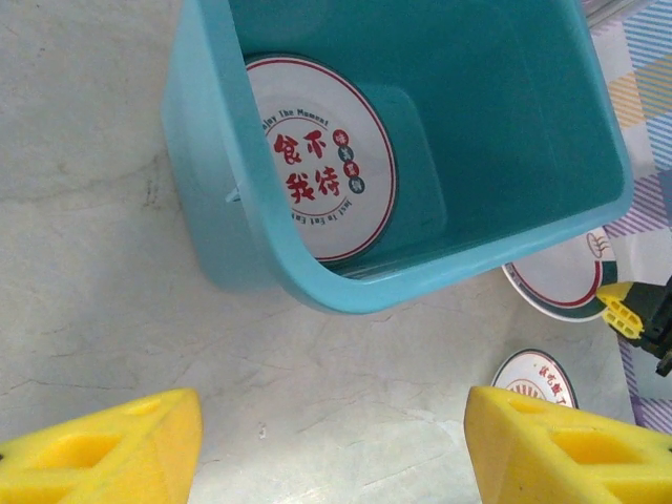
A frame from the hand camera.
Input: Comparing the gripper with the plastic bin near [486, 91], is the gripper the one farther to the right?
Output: No
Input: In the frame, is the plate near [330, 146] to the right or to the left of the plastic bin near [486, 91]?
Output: left
